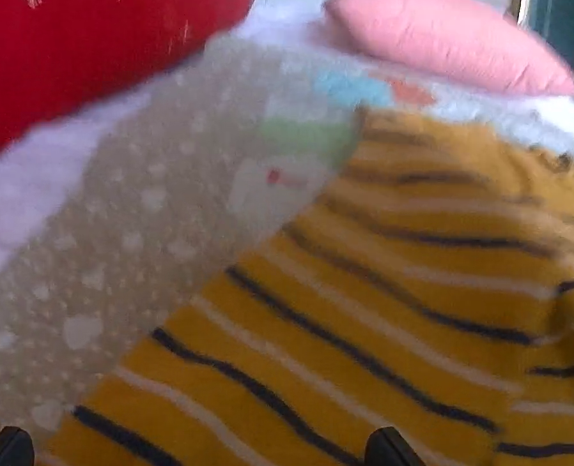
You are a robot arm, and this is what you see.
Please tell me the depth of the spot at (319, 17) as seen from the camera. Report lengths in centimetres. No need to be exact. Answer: 95 cm
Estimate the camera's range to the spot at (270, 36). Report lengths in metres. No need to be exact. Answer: 0.68 m
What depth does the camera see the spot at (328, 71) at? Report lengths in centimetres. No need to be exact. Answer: 44 cm
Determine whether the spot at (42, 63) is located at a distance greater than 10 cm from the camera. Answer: yes
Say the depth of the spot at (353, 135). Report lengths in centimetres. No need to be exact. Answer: 32 cm
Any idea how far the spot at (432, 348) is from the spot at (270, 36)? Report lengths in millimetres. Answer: 685 mm
